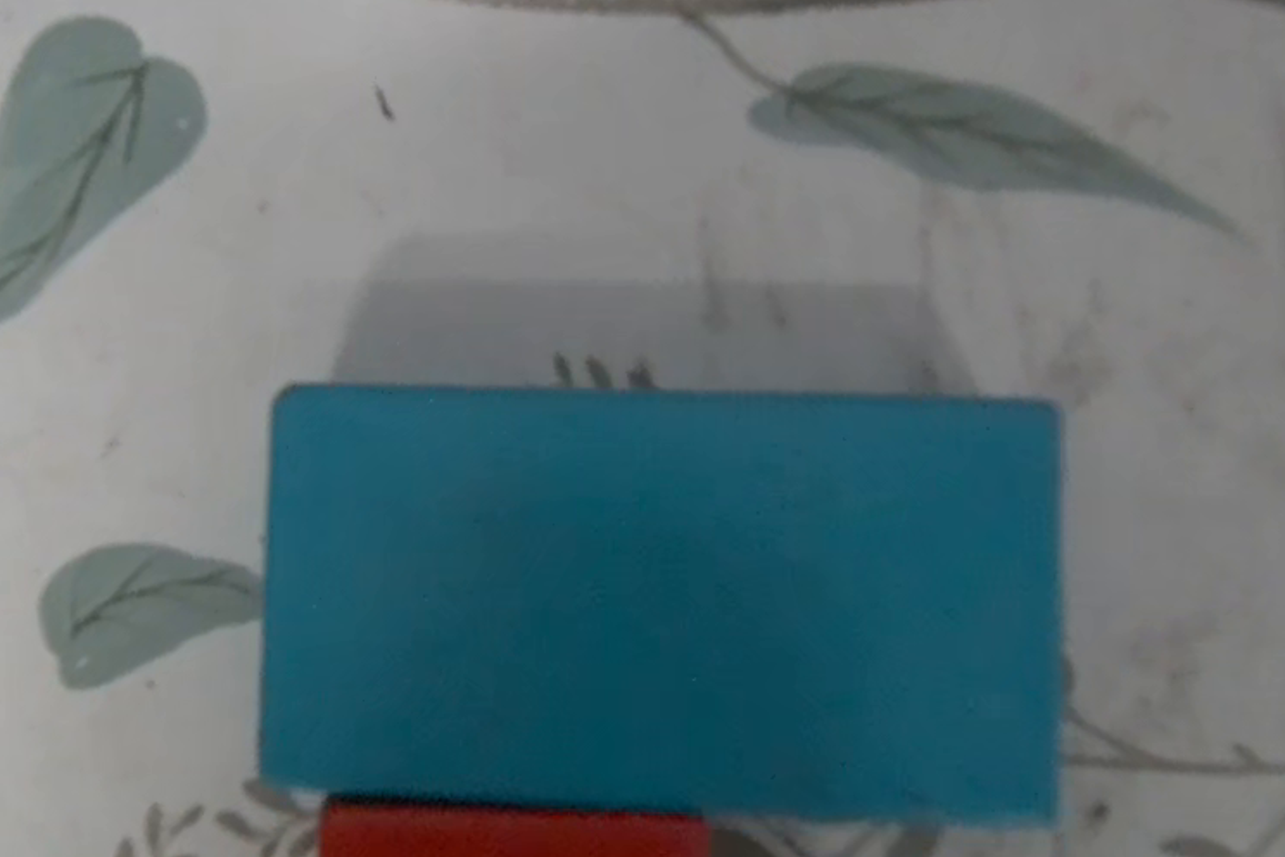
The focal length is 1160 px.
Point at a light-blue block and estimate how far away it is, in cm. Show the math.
Position in the image: (651, 602)
Opposite edges: (265, 592), (1060, 614)
Size in pixels = sqrt((1060 - 265)**2 + (614 - 592)**2) = 795 px
Actual size ~ 5.7 cm
Distance from the camera = focal length * actual size / size in pixels = 1160 * 5.7 / 795 = 8.3 cm
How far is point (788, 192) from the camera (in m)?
0.102
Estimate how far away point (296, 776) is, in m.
0.084
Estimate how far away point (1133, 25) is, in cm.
10.1
